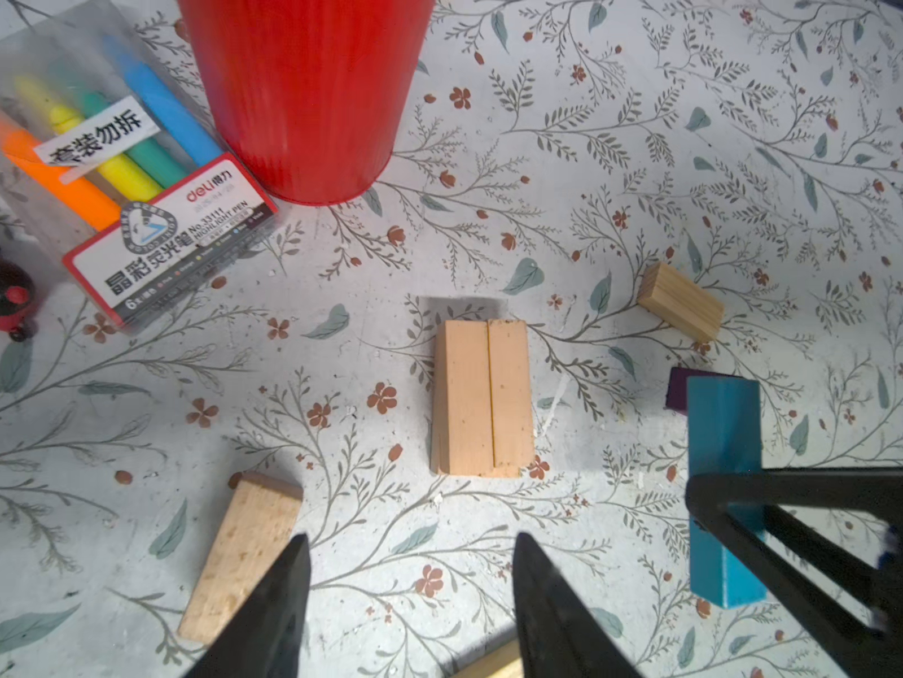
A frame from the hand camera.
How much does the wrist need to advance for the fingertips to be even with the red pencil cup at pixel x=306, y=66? Close to 102 millimeters.
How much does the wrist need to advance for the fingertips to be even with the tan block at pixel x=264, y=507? Close to 59 millimeters.
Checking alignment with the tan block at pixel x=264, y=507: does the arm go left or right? My answer: left.
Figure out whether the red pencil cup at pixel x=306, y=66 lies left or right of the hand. Left, I think.
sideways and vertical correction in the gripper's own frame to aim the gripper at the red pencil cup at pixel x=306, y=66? Go 35 millimeters to the left and 108 millimeters up.
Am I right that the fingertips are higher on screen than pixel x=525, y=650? Yes.
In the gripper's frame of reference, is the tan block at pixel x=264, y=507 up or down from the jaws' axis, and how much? In the gripper frame, the vertical correction needed to align with the tan block at pixel x=264, y=507 is 50 millimeters down.
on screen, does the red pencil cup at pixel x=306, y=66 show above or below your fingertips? In the shot, the red pencil cup at pixel x=306, y=66 is above the fingertips.
